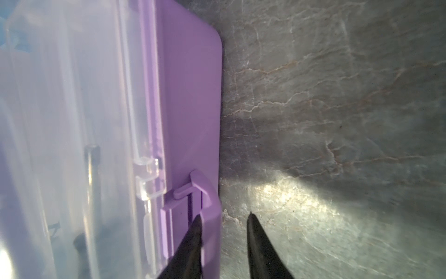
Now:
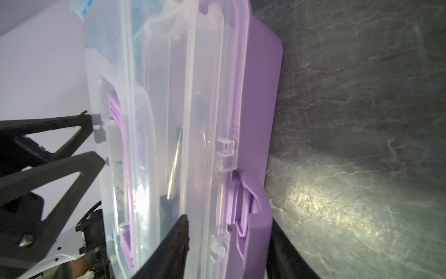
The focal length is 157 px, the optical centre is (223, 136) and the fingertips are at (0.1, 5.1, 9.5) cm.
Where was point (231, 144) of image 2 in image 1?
[153, 165]
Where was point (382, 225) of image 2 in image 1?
[326, 227]
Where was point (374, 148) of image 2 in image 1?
[314, 150]
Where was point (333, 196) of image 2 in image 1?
[282, 202]
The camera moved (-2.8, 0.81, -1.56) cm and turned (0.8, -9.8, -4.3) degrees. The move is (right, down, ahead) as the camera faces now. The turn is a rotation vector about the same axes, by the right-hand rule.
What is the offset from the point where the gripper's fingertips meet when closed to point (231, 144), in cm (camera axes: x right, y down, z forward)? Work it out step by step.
Match in image 1: (153, 165)
Lens distortion: small
Corrected for the turn = (153, 165) rotated by (-0.8, 9.8, 4.3) degrees = (181, 161)
Shift in x = 181 - 231 = -50 px
Pixels from centre = 181 - 223 = -42 px
Depth = (focal length · move right - pixels from centre · move ahead) / shift = (157 · (-2.8) - (-42) · (-1.56)) / (-50) = (-439.6 - 65.52) / (-50) = -505.12 / (-50) = 10.1 cm
Right of the camera = (x - centre x) · depth / focal length = (231 - 223) · 10.1 / 157 = 0.5 cm
Down from the camera = (y - centre y) · depth / focal length = (144 - 136) · 10.1 / 157 = 0.5 cm
From the fingertips = (right, down, depth) - fingertips = (0.5, 0.5, 10.1) - (0.1, 5.1, 9.5) = (0.4, -4.6, 0.6) cm
Would closing now pinch that exact spot? no
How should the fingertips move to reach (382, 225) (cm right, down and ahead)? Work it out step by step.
Match in image 1: (326, 227)
Lens distortion: small
Corrected for the turn = (326, 227) rotated by (-0.8, 9.8, 4.3) degrees = (362, 253)
Shift in y = 253 - 225 = 28 px
Pixels from centre = 253 - 136 = 117 px
Depth = (focal length · move down - pixels from centre · move ahead) / shift = (157 · 0.81 - 117 · (-1.56)) / 28 = (127.17 - (-182.52)) / 28 = 309.69 / 28 = 11.1 cm
Right of the camera ≈ 11.3 cm
Down from the camera ≈ 5.9 cm
From the fingertips = (right, down, depth) - fingertips = (11.3, 5.9, 11.1) - (0.1, 5.1, 9.5) = (11.2, 0.8, 1.6) cm
Would closing now pinch that exact spot? no
